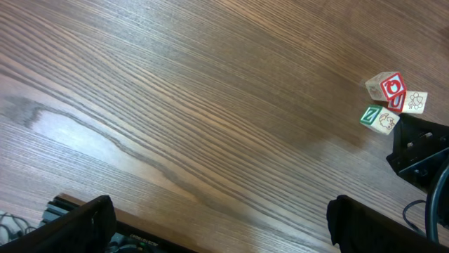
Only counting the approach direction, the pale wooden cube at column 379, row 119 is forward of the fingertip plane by 0.212 metres.
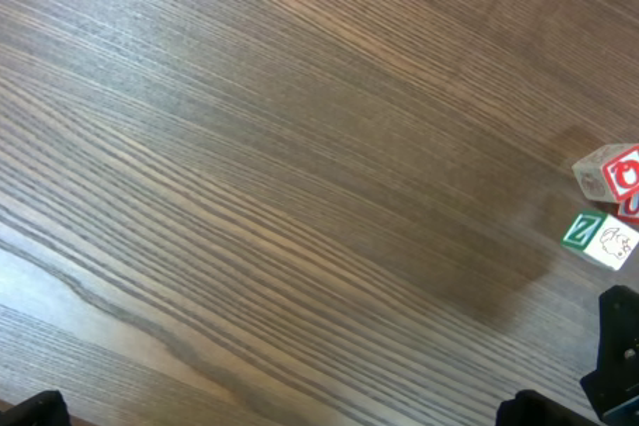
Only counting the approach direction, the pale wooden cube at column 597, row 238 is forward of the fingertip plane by 0.212 metres.
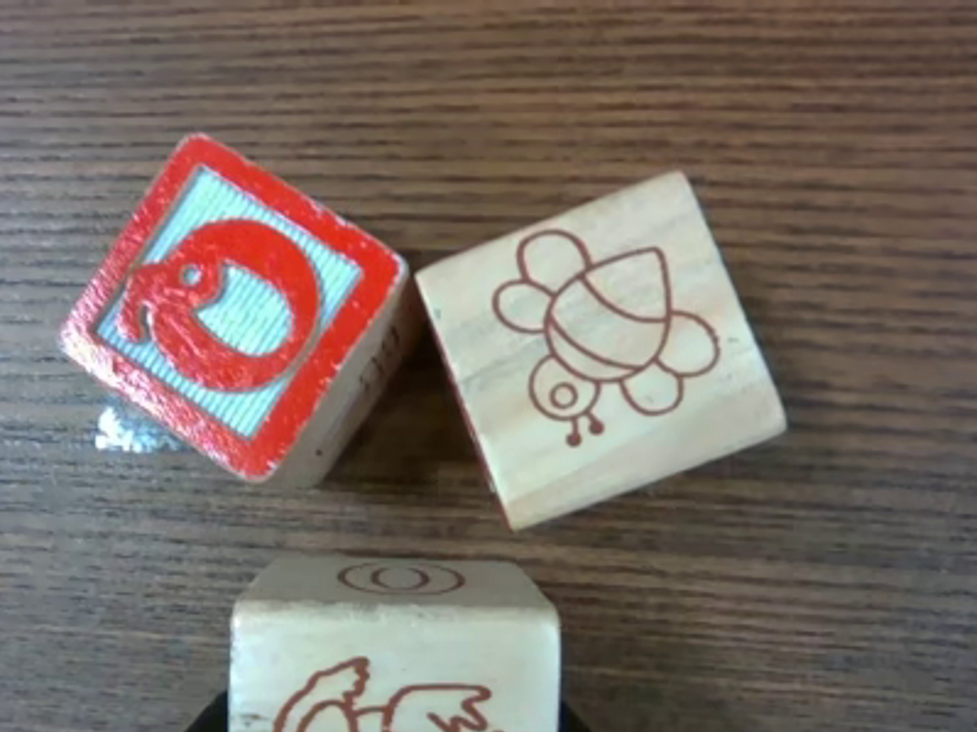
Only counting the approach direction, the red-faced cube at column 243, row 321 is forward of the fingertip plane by 0.012 metres.
